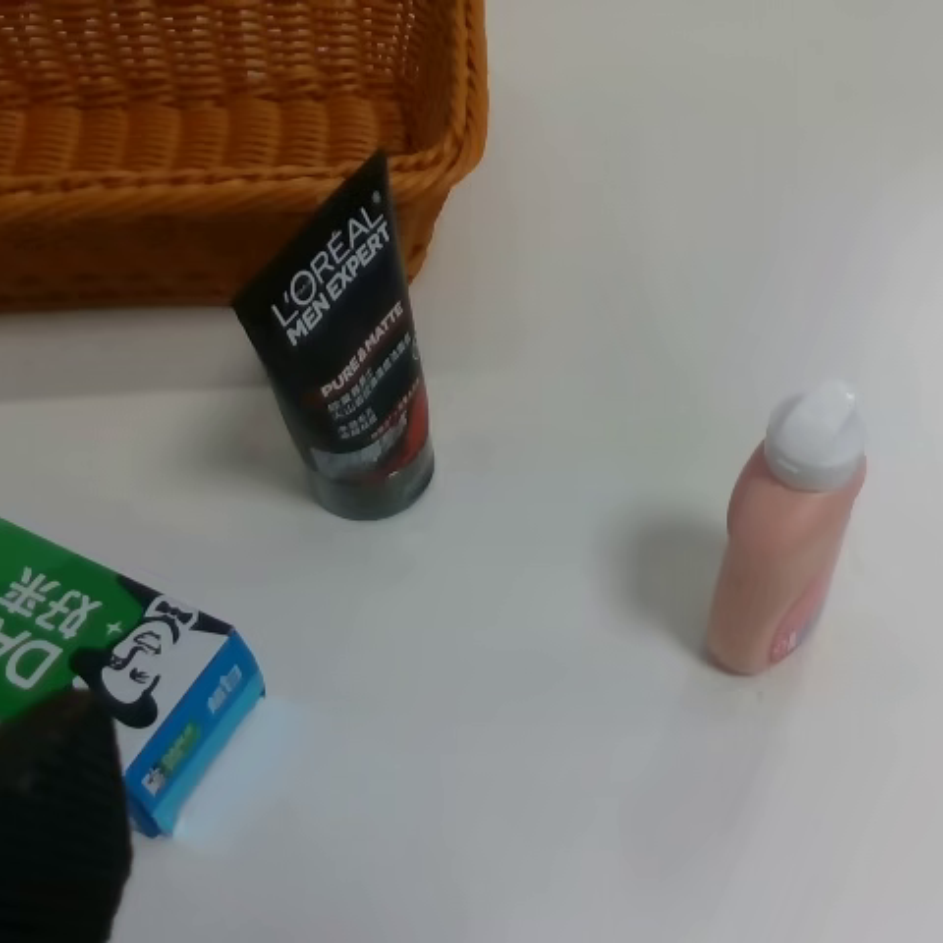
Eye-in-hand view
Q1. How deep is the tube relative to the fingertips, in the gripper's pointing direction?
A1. 27.0 cm

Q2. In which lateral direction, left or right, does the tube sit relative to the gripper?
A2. left

